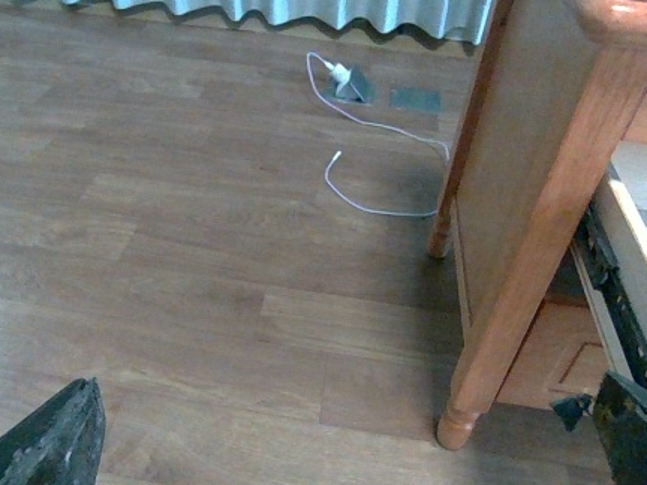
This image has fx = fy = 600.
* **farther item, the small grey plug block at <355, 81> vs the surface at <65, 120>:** small grey plug block at <355, 81>
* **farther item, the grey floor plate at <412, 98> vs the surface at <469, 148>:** grey floor plate at <412, 98>
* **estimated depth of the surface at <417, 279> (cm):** 93.8
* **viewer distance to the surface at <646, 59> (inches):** 15.1
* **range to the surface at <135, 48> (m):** 1.551
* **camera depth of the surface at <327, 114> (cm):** 134.7
